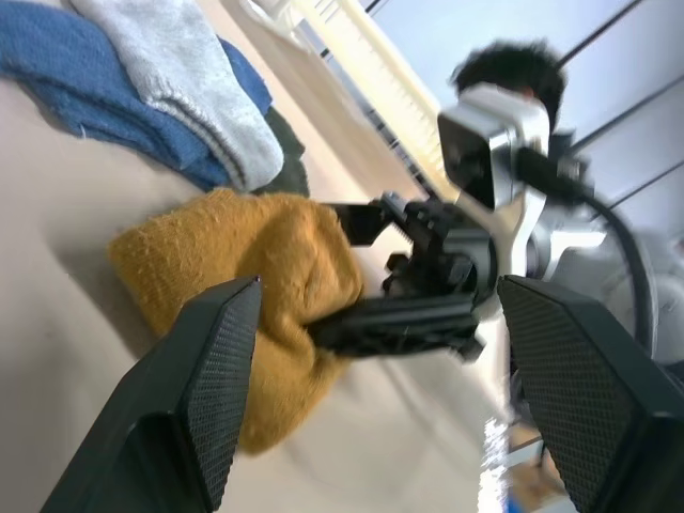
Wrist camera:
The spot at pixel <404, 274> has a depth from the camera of 0.218 meters.
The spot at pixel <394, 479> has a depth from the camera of 0.192 meters.
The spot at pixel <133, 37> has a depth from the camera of 0.190 meters.
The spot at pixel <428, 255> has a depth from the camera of 0.200 meters.
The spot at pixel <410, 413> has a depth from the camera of 0.238 meters.
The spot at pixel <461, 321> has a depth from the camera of 0.177 meters.
